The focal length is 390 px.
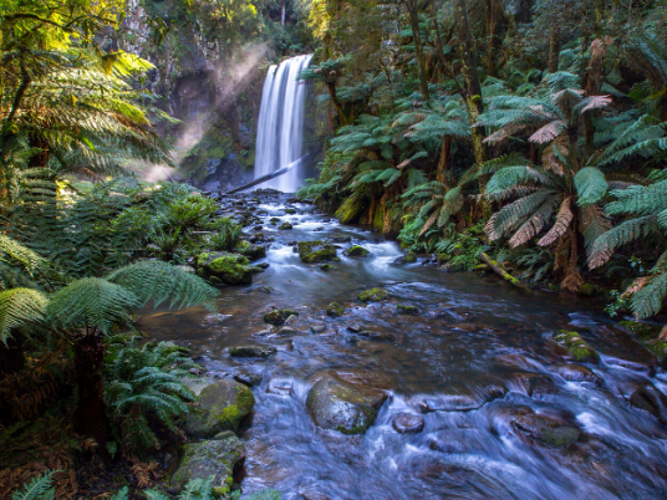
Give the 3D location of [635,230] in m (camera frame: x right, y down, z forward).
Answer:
(3.50, -0.23, 4.75)

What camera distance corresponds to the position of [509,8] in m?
12.0

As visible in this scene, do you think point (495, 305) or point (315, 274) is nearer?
point (495, 305)

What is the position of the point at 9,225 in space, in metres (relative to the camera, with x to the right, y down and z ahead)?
(-1.80, -0.14, 2.08)

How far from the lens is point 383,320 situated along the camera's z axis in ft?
17.9

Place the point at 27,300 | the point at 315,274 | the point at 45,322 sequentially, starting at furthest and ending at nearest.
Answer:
the point at 315,274, the point at 45,322, the point at 27,300

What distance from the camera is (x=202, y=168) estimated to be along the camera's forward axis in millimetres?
24980

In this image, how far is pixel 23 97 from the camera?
225 centimetres

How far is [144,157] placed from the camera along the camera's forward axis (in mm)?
3713

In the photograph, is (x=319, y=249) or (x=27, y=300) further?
(x=319, y=249)

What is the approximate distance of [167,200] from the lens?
107 inches

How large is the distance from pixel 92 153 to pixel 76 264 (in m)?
2.77

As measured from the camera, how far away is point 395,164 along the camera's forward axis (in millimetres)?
11031

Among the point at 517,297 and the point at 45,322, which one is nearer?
the point at 45,322

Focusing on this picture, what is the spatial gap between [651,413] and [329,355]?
116 inches

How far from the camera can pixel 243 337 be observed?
15.5ft

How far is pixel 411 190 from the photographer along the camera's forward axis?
356 inches

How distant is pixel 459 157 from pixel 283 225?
205 inches

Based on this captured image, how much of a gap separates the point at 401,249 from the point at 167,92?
21.7 m

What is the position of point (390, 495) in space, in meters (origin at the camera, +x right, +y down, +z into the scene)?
(0.38, 1.66, 2.66)

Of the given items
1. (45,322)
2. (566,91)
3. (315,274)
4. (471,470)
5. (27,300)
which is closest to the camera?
(27,300)

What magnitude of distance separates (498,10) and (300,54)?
659 inches

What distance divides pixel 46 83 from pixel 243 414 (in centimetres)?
268
